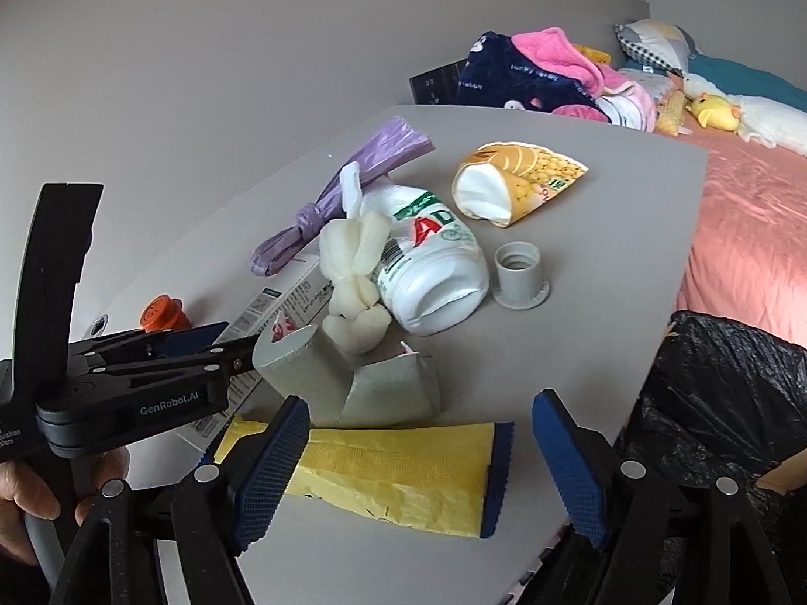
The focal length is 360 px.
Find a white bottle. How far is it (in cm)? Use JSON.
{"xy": [431, 273], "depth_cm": 16.5}
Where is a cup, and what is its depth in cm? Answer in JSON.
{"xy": [523, 286], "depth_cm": 17.8}
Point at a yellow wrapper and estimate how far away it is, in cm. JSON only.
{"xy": [425, 479], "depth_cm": 12.1}
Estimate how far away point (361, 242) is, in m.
0.18
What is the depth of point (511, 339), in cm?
17.5
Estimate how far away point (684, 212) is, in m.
0.21
